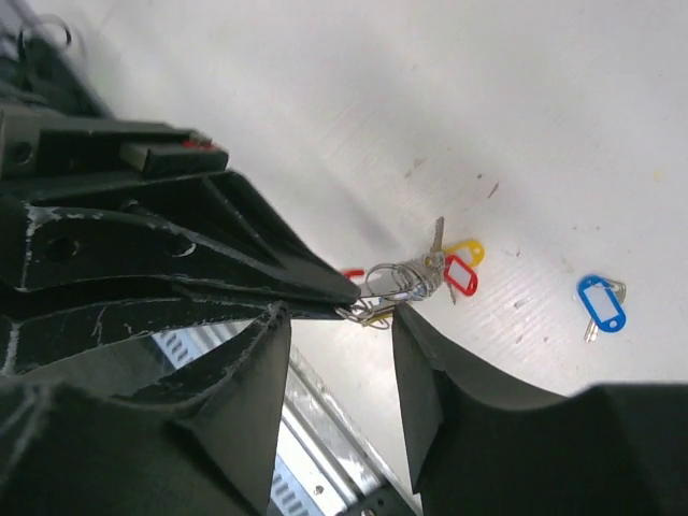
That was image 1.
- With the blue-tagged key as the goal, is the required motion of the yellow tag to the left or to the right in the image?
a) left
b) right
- b) right
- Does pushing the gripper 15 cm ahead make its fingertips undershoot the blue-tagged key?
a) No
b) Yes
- a) No
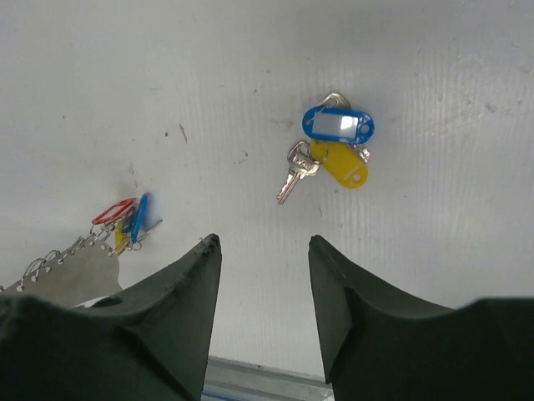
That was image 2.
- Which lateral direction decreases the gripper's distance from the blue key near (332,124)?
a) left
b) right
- b) right
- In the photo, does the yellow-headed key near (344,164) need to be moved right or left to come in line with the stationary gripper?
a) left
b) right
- a) left
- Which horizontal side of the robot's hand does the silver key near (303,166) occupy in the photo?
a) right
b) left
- a) right
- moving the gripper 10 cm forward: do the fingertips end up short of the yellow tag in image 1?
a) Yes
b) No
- a) Yes
